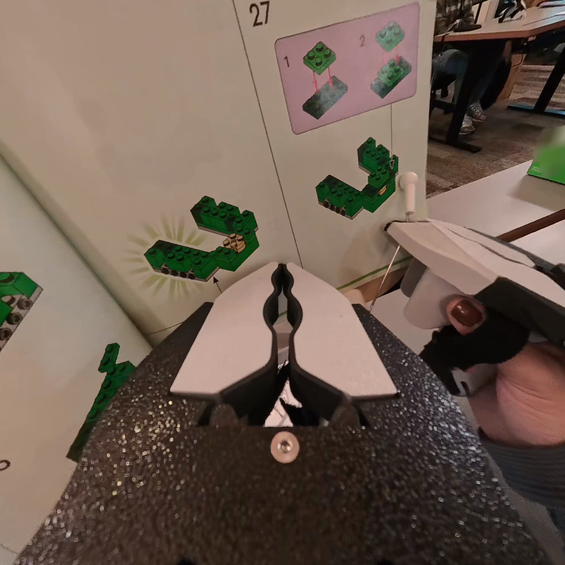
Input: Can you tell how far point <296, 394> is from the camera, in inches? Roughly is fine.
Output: ~3 in.
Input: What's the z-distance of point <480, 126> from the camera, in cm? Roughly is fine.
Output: ~239 cm.
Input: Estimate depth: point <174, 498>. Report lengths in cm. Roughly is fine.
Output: ~4 cm.
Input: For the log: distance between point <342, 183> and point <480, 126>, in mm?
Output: ~3356 mm.
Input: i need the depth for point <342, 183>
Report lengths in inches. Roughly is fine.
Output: ~5 in.
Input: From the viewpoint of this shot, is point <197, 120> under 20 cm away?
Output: Yes.
